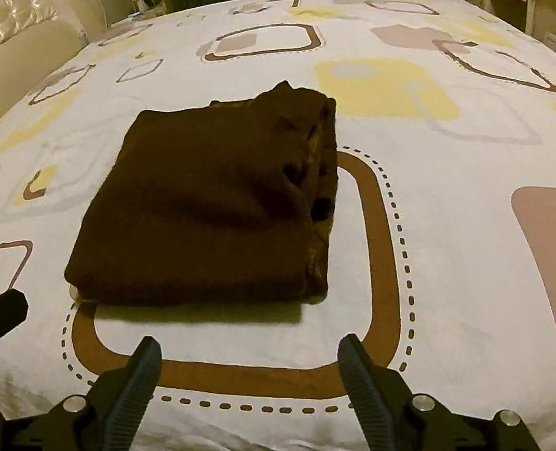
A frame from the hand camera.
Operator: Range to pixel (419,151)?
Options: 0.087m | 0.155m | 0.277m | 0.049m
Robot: 0.277m
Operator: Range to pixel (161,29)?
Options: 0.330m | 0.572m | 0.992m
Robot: 0.992m
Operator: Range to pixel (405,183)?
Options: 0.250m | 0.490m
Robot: 0.250m
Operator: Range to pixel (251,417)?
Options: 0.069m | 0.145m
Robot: 0.145m
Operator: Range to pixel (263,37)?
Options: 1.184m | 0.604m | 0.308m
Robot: 0.604m
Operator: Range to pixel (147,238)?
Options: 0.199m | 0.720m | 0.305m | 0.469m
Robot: 0.199m
